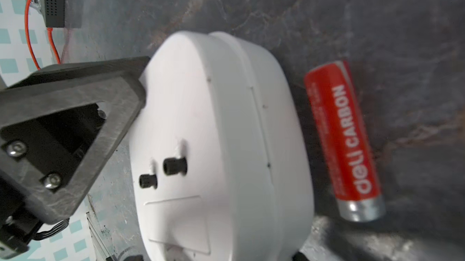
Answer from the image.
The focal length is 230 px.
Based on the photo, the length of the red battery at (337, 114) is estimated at 0.050 m.
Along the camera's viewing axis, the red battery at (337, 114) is 0.075 m out.
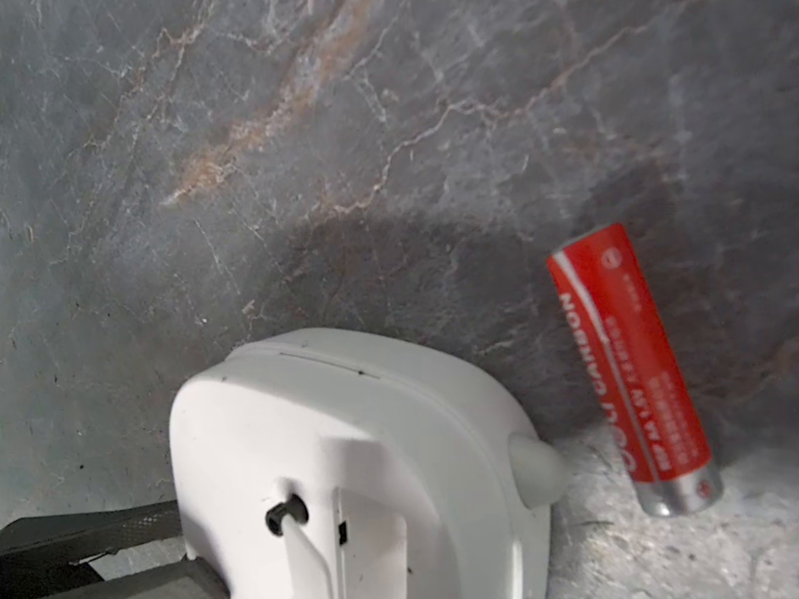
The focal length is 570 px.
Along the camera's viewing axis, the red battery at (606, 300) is 0.095 m out.
